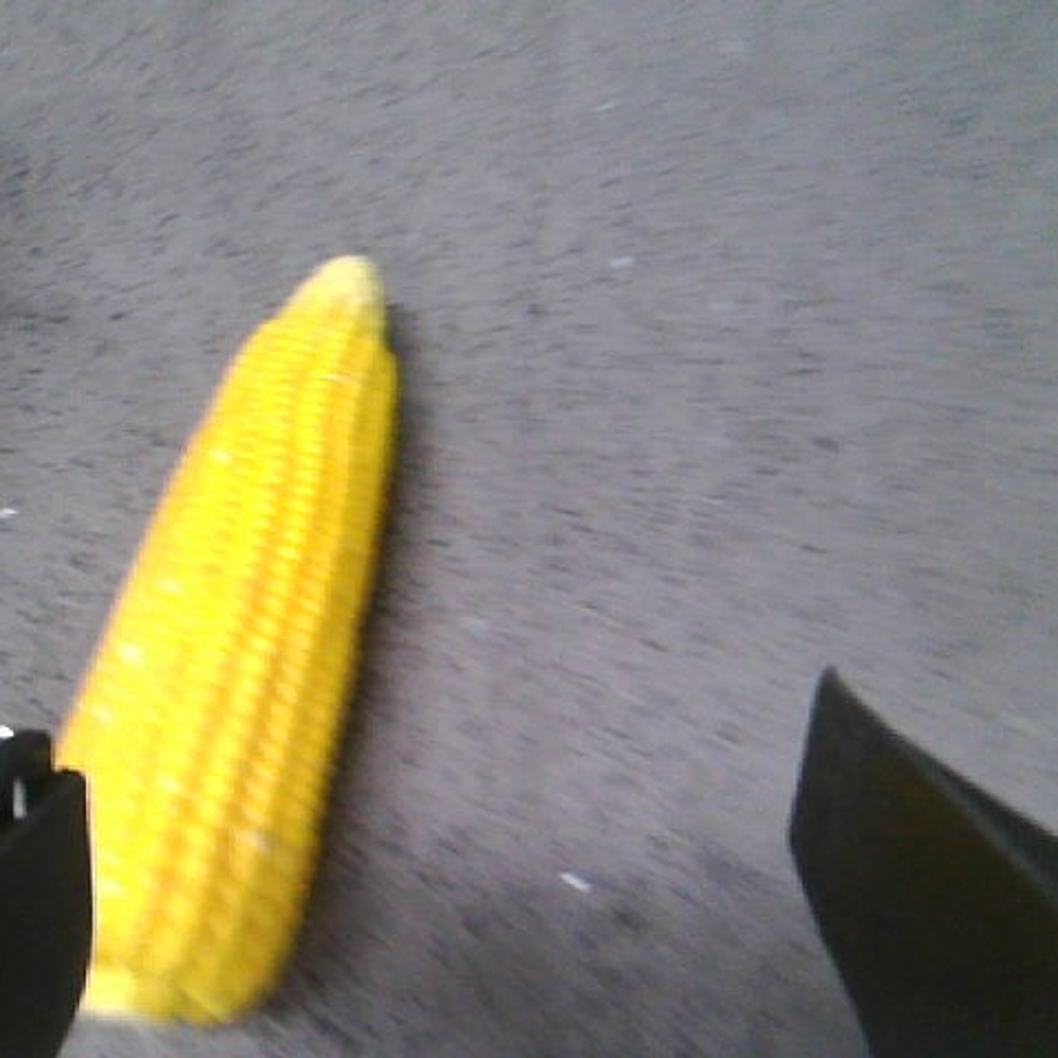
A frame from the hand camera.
(1) Could you tell me whether the corn at pixel column 203, row 726 would fit into a gap 3 centimetres wide?
Solution: No.
(2) If I'm looking through this camera, how far away is the corn at pixel column 203, row 726?
Solution: 19.7 centimetres.
(3) What's the biggest dimension of the corn at pixel column 203, row 726?
Solution: 16.5 centimetres.
